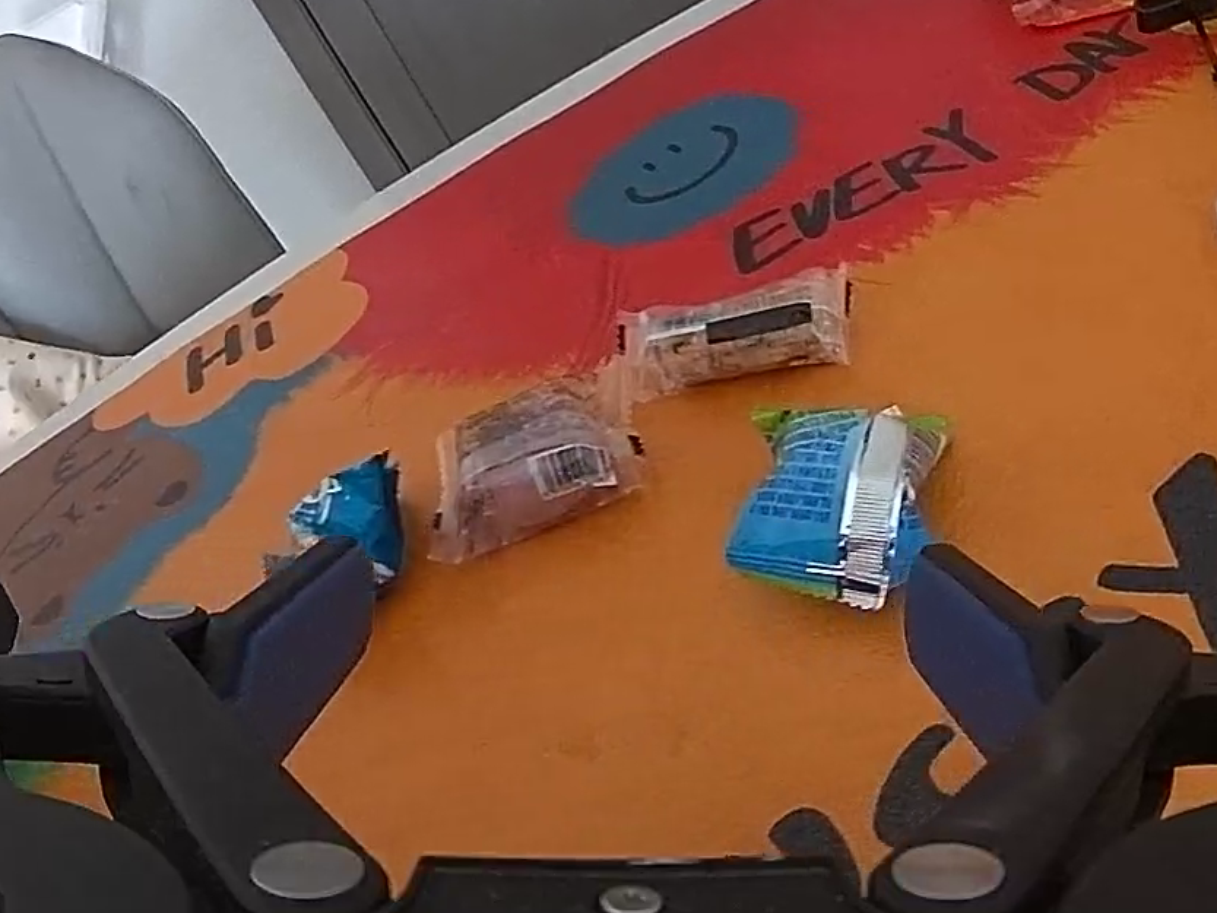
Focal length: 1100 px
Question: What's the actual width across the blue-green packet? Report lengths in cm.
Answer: 3.6 centimetres.

